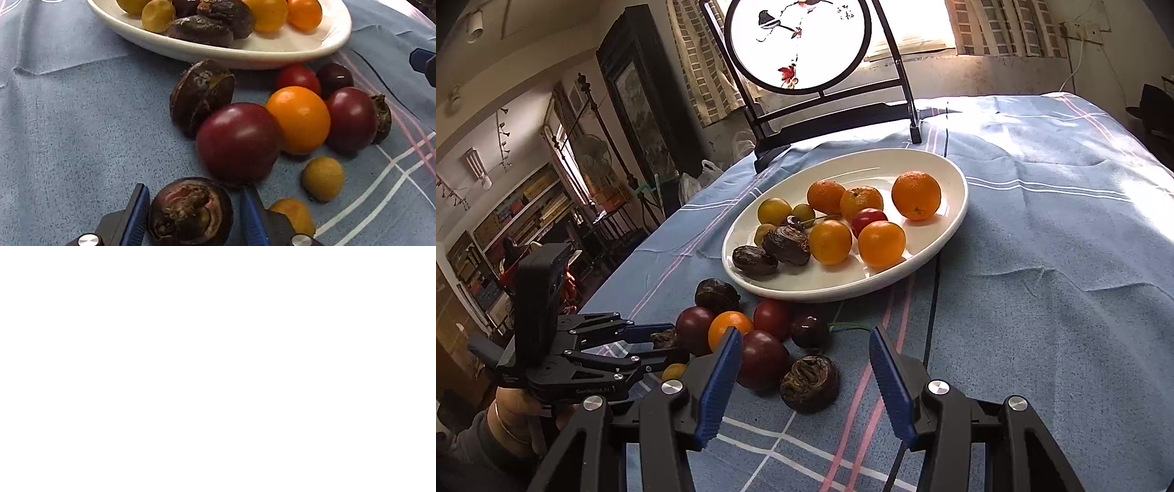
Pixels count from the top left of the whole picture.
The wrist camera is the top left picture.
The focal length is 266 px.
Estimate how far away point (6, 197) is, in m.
0.115
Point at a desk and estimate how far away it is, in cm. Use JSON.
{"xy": [25, 122], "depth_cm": 14.3}
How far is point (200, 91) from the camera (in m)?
0.127
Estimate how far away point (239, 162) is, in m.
0.112
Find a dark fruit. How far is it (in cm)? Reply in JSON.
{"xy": [191, 219], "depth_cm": 10.1}
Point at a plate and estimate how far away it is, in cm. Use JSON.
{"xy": [335, 45], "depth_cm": 16.9}
